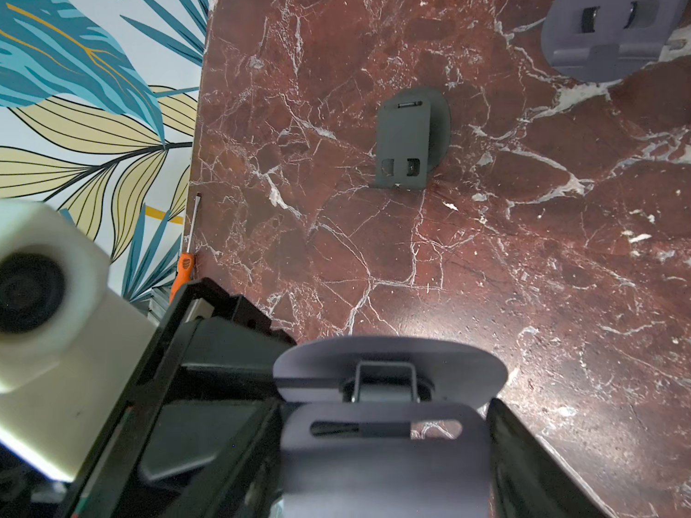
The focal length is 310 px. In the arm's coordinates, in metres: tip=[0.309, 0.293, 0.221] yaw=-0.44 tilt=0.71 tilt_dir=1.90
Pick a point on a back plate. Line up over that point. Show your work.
Back plate: at (386, 448)
Where the gripper would land: (381, 415)
Gap right in the image ≈ 0.008 m
Gap up in the image ≈ -0.002 m
Image right, in the arm's axes = (cos(yaw), sin(yaw)) = (cos(-0.44), sin(-0.44)) = (0.905, -0.426)
Image up, in the arm's axes = (-sin(yaw), cos(yaw)) = (0.426, 0.905)
Move = gap right * image right + gap up * image up = 0.008 * (0.905, -0.426) + (-0.002) * (0.426, 0.905) = (0.006, -0.005) m
Goal = tip + move = (0.309, 0.293) + (0.006, -0.005) = (0.315, 0.288) m
Length of the move = sqrt(0.006^2 + (-0.005)^2) = 0.008 m
Lined up already (within 0.02 m)? 0.008 < 0.02, so yes
